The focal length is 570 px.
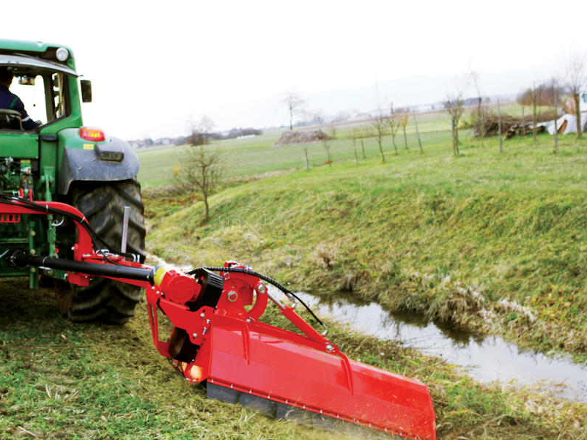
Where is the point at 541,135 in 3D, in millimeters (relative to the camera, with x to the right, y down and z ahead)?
(10042, -3456, 24470)

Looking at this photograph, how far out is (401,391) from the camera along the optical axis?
3.87m

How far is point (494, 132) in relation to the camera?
25.7 metres

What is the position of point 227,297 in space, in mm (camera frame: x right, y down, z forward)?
(-454, 534, 3876)

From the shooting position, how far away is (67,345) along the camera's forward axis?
4.45 metres

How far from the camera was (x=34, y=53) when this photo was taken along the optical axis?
523 centimetres

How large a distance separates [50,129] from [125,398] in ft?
9.07

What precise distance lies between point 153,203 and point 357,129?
44.4 feet

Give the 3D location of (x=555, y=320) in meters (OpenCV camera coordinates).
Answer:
(3.08, 1.19, 7.06)

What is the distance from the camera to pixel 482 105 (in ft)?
96.7

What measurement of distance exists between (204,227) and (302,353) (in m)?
11.0

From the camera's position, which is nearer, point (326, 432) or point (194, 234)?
point (326, 432)

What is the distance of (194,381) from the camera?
3.72m

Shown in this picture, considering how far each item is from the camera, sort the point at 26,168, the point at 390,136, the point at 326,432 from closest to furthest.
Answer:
the point at 326,432
the point at 26,168
the point at 390,136

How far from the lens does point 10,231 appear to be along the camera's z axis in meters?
4.44

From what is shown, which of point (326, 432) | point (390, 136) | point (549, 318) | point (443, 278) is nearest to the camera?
point (326, 432)

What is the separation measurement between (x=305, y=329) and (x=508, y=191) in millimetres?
7373

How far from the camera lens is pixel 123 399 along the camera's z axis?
142 inches

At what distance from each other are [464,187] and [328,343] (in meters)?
7.96

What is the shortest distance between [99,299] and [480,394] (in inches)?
136

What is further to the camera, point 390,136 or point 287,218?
point 390,136

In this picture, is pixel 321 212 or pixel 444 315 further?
pixel 321 212

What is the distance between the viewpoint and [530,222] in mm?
9102
